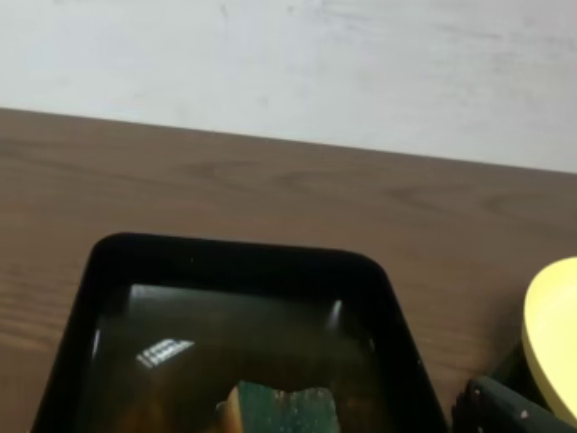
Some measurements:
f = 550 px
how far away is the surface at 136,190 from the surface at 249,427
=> 278 mm
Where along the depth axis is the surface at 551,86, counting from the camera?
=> 617 mm
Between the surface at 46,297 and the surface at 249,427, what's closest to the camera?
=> the surface at 249,427
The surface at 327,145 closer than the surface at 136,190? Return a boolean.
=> false
